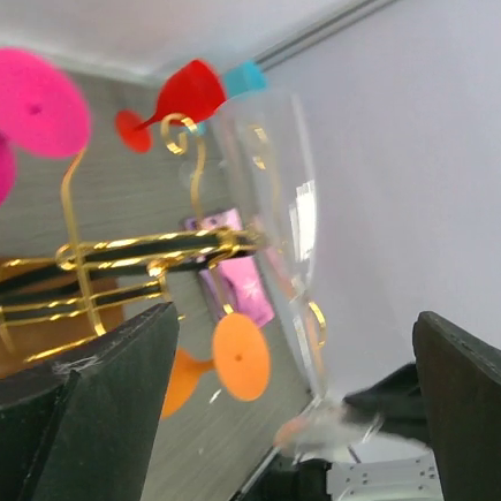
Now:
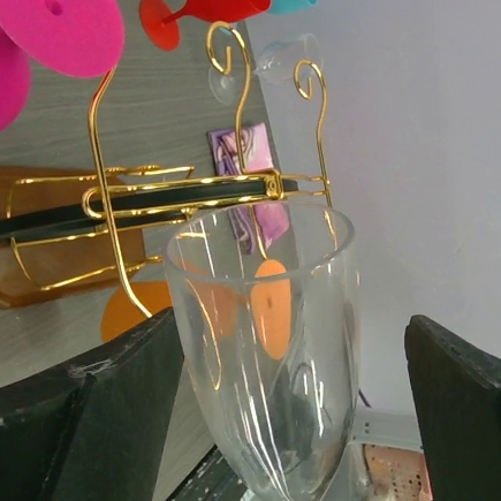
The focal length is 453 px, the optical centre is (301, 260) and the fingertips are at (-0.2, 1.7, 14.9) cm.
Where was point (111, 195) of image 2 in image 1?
[82, 251]
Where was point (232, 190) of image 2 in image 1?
[190, 244]
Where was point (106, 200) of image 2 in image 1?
[78, 254]
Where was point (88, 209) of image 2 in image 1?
[60, 262]
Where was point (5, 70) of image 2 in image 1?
out of view
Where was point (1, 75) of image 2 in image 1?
out of view
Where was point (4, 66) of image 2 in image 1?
out of view
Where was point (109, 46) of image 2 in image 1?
[78, 134]
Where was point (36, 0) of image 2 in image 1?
[20, 105]
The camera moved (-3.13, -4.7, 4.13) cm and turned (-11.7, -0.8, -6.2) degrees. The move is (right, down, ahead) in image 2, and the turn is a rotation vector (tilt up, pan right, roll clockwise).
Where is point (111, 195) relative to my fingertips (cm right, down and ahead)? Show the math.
Match in image 1: (82, 251)
Lens distortion: small
Corrected for the turn = (82, 251) rotated by (11.7, 0.8, 6.2) degrees = (91, 133)
Shift in y = 133 - 195 = -62 px
Pixels from centre = 133 - 260 = -127 px
Depth = (focal length * move down - pixels from centre * move ahead) / shift = (453 * (-4.7) - (-127) * 4.13) / (-62) = (-2129.1 - (-524.51)) / (-62) = -1604.59 / (-62) = 25.9 cm
Right of the camera = (x - centre x) * depth / focal length = (111 - 301) * 25.9 / 453 = -10.9 cm
Down from the camera = (y - centre y) * depth / focal length = (195 - 260) * 25.9 / 453 = -3.7 cm
Offset = (right, down, depth) - fingertips = (-10.9, -3.7, 25.9) - (-0.2, 1.7, 14.9) = (-10.7, -5.4, 11.0) cm
Would closing now pinch that exact spot? no
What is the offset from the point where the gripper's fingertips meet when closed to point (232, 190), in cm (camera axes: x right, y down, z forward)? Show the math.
Match in image 1: (190, 244)
Lens distortion: small
Corrected for the turn = (190, 244) rotated by (11.7, 0.8, 6.2) degrees = (201, 138)
Shift in y = 138 - 190 = -52 px
Pixels from centre = 138 - 260 = -122 px
Depth = (focal length * move down - pixels from centre * move ahead) / shift = (453 * (-4.7) - (-122) * 4.13) / (-52) = (-2129.1 - (-503.86)) / (-52) = -1625.24 / (-52) = 31.3 cm
Right of the camera = (x - centre x) * depth / focal length = (232 - 301) * 31.3 / 453 = -4.8 cm
Down from the camera = (y - centre y) * depth / focal length = (190 - 260) * 31.3 / 453 = -4.8 cm
Offset = (right, down, depth) - fingertips = (-4.8, -4.8, 31.3) - (-0.2, 1.7, 14.9) = (-4.6, -6.5, 16.4) cm
Would closing now pinch that exact spot? no
